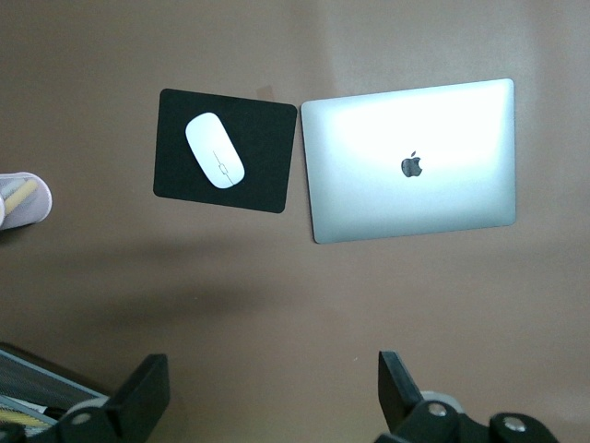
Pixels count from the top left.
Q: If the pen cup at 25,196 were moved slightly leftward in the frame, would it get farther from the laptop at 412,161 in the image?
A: yes
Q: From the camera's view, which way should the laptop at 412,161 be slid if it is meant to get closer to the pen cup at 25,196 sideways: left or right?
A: left
